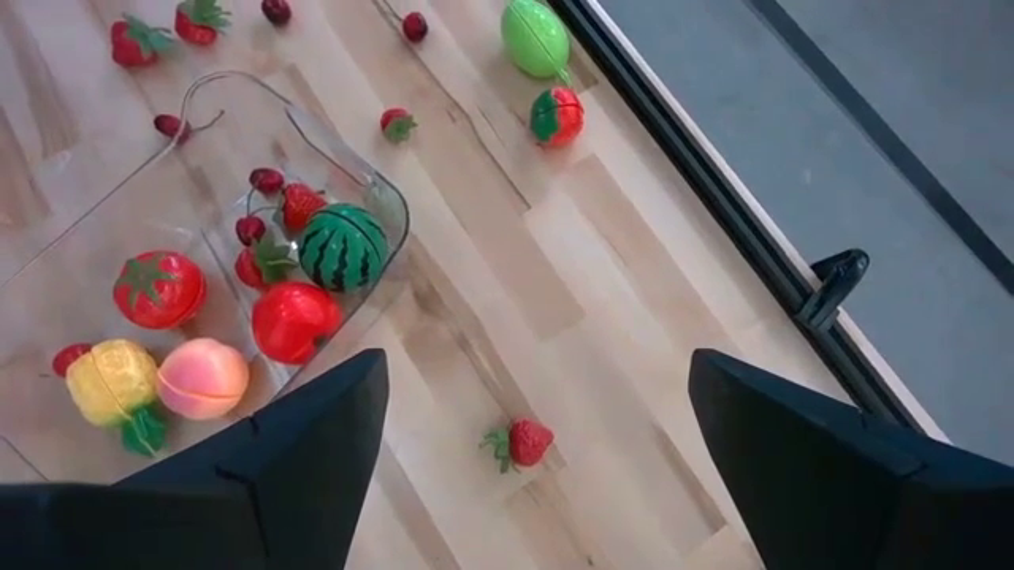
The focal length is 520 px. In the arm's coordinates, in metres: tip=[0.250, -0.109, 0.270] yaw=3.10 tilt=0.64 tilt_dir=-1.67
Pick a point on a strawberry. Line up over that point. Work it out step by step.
Strawberry: at (526, 440)
Going straight down, the gripper lands at: (502, 414)
Offset right in the picture ~ 0.015 m
Offset up in the picture ~ -0.017 m
Picture right, in the arm's axes = (cos(yaw), sin(yaw)) = (cos(3.10), sin(3.10)) = (-0.999, 0.042)
Picture up, in the arm's axes = (-sin(yaw), cos(yaw)) = (-0.042, -0.999)
Move = offset right * picture right + offset up * picture up = 0.015 * (-0.999, 0.042) + (-0.017) * (-0.042, -0.999) = (-0.014, 0.018) m
Goal = tip + move = (0.250, -0.109) + (-0.014, 0.018) = (0.236, -0.091) m
Distance to move = sqrt((-0.014)**2 + 0.018**2) = 0.023 m
Already lined up (within 0.02 m)? 0.023 >= 0.02, so no
